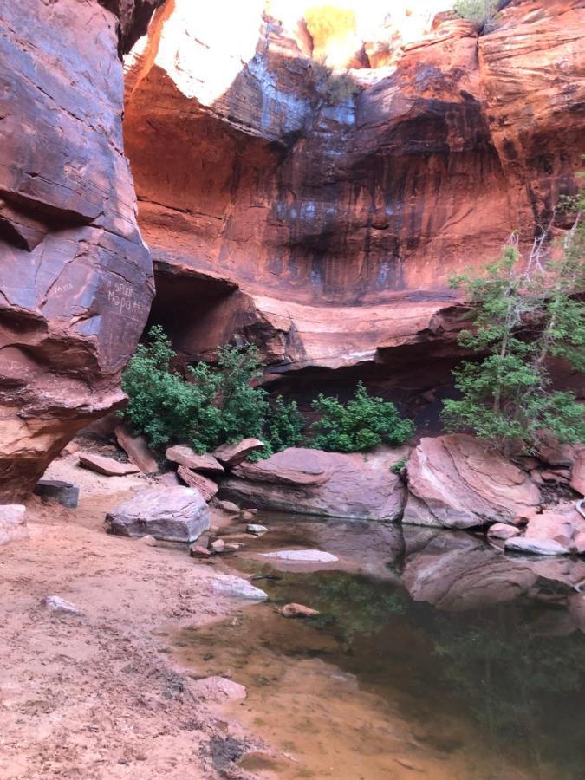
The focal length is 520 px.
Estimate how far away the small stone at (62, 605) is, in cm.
335.5
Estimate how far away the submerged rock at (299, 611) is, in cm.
427.7
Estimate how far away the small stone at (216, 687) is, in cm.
274.4
